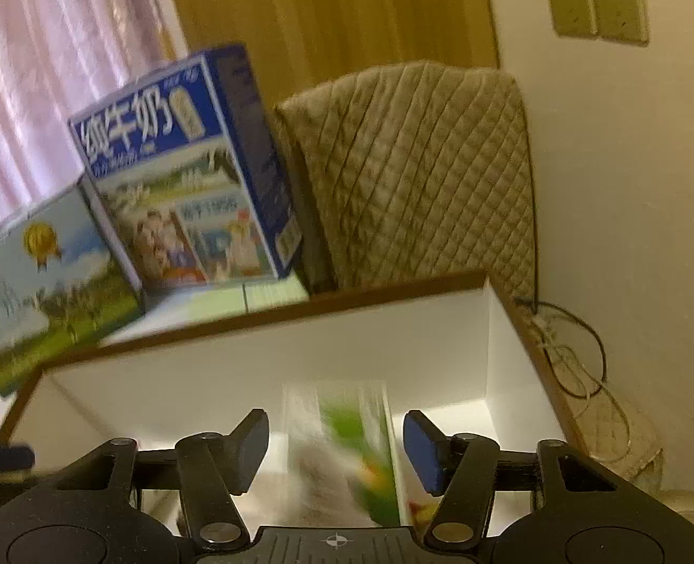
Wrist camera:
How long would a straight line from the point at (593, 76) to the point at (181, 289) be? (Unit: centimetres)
It's about 67.2 cm.
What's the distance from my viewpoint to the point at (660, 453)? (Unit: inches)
Its depth is about 18.8 in.
